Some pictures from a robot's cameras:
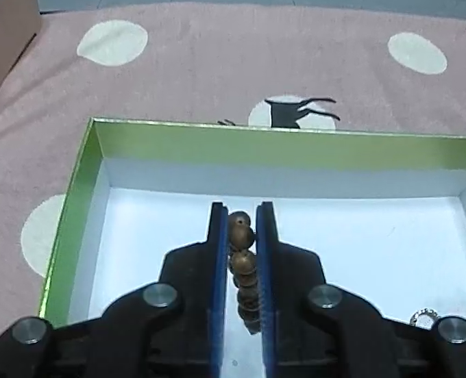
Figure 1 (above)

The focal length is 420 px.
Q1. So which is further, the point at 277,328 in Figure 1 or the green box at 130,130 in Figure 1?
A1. the green box at 130,130 in Figure 1

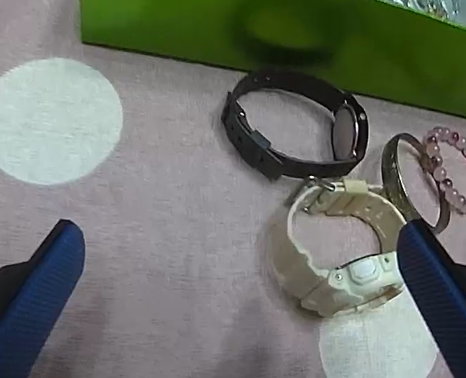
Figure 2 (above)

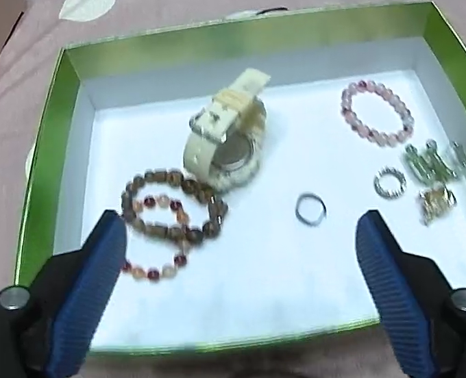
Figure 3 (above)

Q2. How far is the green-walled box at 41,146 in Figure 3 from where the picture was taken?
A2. roughly 22.8 cm

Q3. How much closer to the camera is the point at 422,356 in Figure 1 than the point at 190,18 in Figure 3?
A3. 31.1 cm

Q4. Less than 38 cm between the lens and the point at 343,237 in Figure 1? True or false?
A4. true

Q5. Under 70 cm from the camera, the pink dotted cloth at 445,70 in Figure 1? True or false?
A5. true

